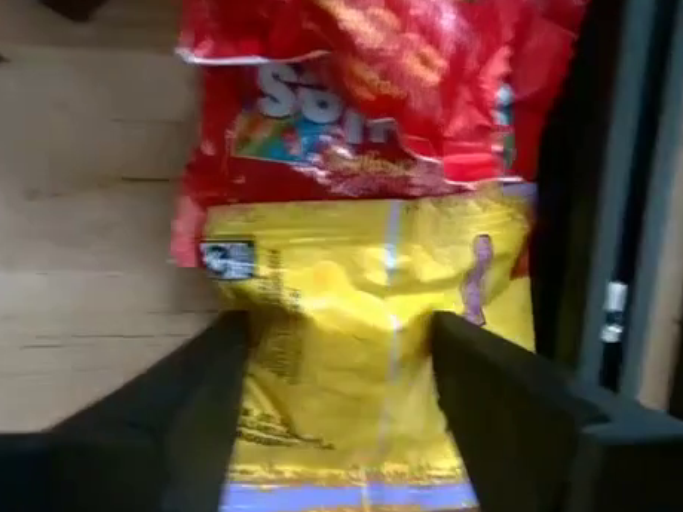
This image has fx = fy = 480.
- Along the gripper frame's vertical axis, how far is the yellow packet at column 371, row 324 from where the gripper points?
- Jog 7 mm up.
- How far must I translate sideways so my jaws align with the yellow packet at column 371, row 324?
- Roughly 4 mm to the right for the yellow packet at column 371, row 324.
- I'm trying to aim at the red packet at column 371, row 79 — tell me the sideways and up/down shift.
- Move 2 mm to the right and 54 mm up to align with the red packet at column 371, row 79.
